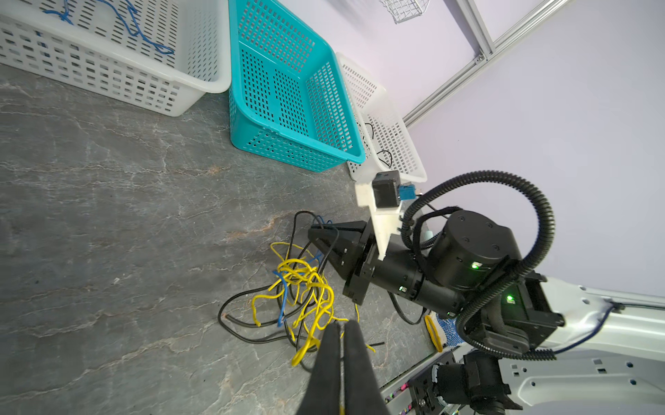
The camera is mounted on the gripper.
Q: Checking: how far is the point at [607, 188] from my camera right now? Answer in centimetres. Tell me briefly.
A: The point at [607, 188] sits about 57.7 centimetres away.
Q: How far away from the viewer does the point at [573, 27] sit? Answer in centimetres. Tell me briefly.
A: The depth is 64.9 centimetres.
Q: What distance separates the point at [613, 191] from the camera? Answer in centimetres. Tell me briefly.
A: It's 56.8 centimetres away.
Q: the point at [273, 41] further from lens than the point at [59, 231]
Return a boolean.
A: true
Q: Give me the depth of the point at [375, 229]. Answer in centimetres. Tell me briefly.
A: I'd say 26.1 centimetres.
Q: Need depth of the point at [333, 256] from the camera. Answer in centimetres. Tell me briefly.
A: Roughly 31.4 centimetres from the viewpoint.
